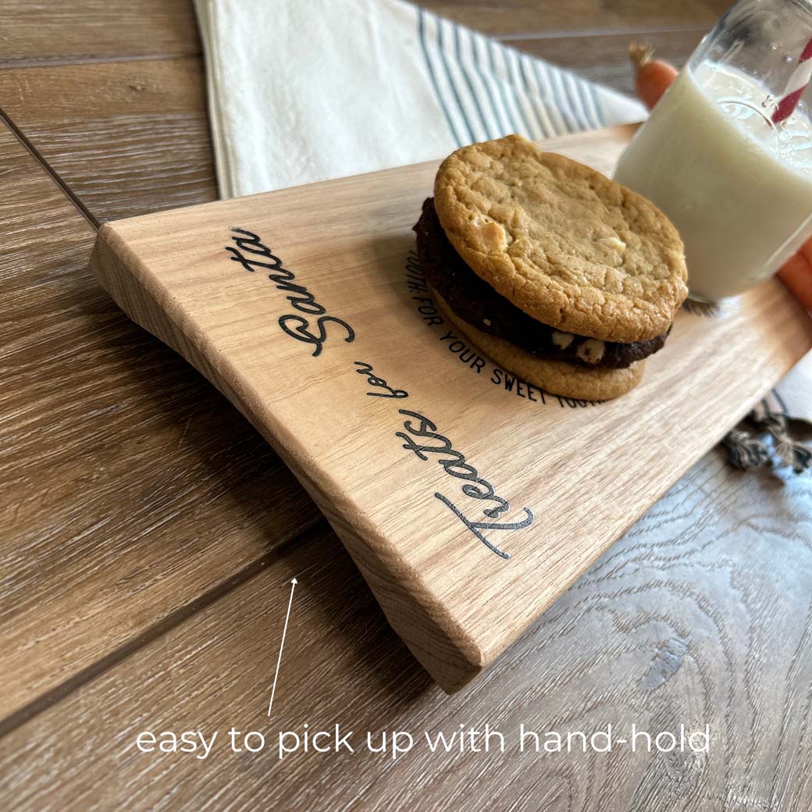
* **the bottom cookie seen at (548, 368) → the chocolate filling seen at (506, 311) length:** 1 inch
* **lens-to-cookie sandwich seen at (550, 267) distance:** 12 inches
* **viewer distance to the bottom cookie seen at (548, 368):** 12 inches
